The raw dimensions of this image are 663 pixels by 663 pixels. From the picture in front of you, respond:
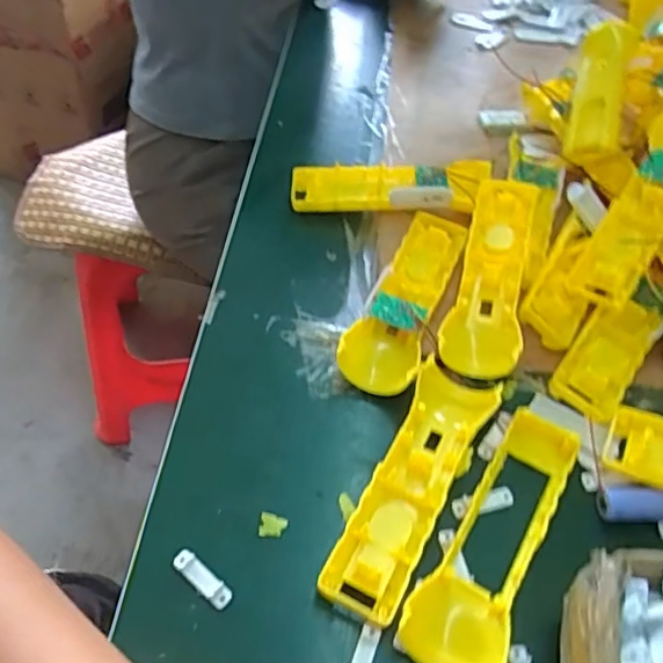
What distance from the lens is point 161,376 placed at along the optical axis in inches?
44.72

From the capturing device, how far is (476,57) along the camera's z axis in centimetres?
73.8

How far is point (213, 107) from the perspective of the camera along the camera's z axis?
2.609ft

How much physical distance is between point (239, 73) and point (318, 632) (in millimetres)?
622

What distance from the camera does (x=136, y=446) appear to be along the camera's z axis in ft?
4.03

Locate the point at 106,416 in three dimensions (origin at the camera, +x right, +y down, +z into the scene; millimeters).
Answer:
(-418, 158, 1242)

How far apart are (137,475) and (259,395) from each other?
34.13 inches

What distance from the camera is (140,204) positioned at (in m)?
0.87

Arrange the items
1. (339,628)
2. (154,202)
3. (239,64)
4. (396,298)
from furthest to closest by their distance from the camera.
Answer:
(154,202) → (239,64) → (396,298) → (339,628)

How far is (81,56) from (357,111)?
104.9cm

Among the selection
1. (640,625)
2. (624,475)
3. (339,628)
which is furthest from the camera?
(624,475)

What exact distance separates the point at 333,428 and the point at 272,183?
259 mm

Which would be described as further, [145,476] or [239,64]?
[145,476]

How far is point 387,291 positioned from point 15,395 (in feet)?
3.51

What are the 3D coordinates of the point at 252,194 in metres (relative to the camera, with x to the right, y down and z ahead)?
(-0.069, -0.120, 0.585)

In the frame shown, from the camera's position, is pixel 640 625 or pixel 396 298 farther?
pixel 396 298

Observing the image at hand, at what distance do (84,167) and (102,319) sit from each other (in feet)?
0.91

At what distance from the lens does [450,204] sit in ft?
1.75

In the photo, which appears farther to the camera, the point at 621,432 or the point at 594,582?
the point at 621,432

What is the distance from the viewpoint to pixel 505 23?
781 mm

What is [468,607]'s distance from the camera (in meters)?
0.35

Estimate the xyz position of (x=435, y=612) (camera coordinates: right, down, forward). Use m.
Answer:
(0.054, 0.146, 0.349)

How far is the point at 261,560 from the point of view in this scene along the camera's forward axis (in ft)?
1.21
